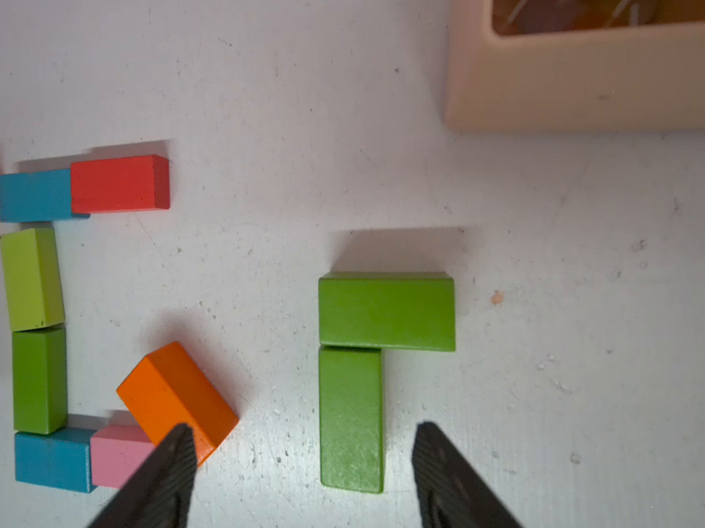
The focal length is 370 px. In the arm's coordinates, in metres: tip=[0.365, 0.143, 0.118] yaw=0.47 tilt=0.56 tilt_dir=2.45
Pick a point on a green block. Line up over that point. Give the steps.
Green block: pixel (378, 310)
Going straight down, the gripper lands at: (350, 358)
Gap right in the picture ≈ 0.012 m
Gap up in the picture ≈ 0.022 m
Picture right, in the arm's axes = (cos(yaw), sin(yaw)) = (cos(0.47), sin(0.47)) = (0.892, 0.453)
Picture up, in the arm's axes = (-sin(yaw), cos(yaw)) = (-0.453, 0.892)
Move = gap right × picture right + gap up × picture up = 0.012 × (0.892, 0.453) + 0.022 × (-0.453, 0.892) = (0.001, 0.025) m
Target = tip + move = (0.365, 0.143) + (0.001, 0.025) = (0.366, 0.168) m
Length of the move = √(0.001² + 0.025²) = 0.025 m
Lined up before the move (within 0.02 m)? 0.025 ≥ 0.02, so no
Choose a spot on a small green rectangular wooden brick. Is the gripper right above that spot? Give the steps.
Small green rectangular wooden brick: pixel (349, 367)
Going straight down, the gripper lands at: (350, 358)
Gap right in the picture ≈ 0.000 m
Gap up in the picture ≈ -0.003 m
Picture right, in the arm's axes = (cos(yaw), sin(yaw)) = (cos(0.47), sin(0.47)) = (0.892, 0.453)
Picture up, in the arm's axes = (-sin(yaw), cos(yaw)) = (-0.453, 0.892)
Move = gap right × picture right + gap up × picture up = 0.000 × (0.892, 0.453) + (-0.003) × (-0.453, 0.892) = (0.001, -0.003) m
Target = tip + move = (0.365, 0.143) + (0.001, -0.003) = (0.366, 0.140) m
Length of the move = √(0.001² + (-0.003)²) = 0.003 m
Lined up (within 0.02 m)? 0.003 < 0.02, so yes
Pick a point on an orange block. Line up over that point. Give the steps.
Orange block: pixel (168, 394)
Going straight down, the gripper lands at: (350, 358)
Gap right in the picture ≈ -0.097 m
Gap up in the picture ≈ -0.025 m
Picture right, in the arm's axes = (cos(yaw), sin(yaw)) = (cos(0.47), sin(0.47)) = (0.892, 0.453)
Picture up, in the arm's axes = (-sin(yaw), cos(yaw)) = (-0.453, 0.892)
Move = gap right × picture right + gap up × picture up = -0.097 × (0.892, 0.453) + (-0.025) × (-0.453, 0.892) = (-0.075, -0.066) m
Target = tip + move = (0.365, 0.143) + (-0.075, -0.066) = (0.290, 0.077) m
Length of the move = √((-0.075)² + (-0.066)²) = 0.100 m
Lined up before the move (within 0.02 m)? 0.100 ≥ 0.02, so no
